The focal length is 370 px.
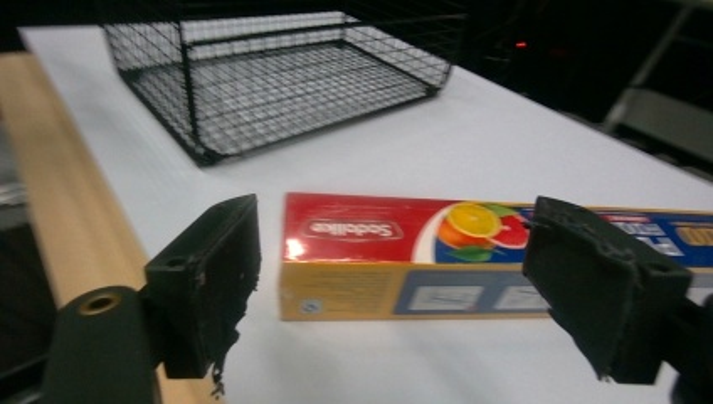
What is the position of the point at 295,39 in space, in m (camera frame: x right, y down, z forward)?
(-0.091, -0.243, 0.547)

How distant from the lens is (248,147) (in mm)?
326

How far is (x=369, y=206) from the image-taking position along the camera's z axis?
21.2cm

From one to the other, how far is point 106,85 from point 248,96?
0.460ft

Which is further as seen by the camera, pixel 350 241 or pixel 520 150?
pixel 520 150

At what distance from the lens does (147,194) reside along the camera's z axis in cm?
26.5

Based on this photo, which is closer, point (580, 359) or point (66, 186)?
point (580, 359)

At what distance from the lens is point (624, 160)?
420 millimetres

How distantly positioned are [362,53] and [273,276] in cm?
42.6

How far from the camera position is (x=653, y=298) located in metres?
0.063

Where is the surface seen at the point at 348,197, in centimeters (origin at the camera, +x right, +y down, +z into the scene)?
(-0.4, -0.2, 21.4)

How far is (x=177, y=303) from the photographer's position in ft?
0.214

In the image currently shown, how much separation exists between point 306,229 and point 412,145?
211mm

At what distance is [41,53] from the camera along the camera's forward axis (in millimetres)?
403

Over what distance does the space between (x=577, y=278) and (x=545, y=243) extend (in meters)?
0.012

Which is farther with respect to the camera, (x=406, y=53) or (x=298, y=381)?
(x=406, y=53)

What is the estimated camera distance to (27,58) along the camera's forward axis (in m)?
0.419

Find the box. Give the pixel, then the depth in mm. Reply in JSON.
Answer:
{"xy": [379, 253], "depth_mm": 186}
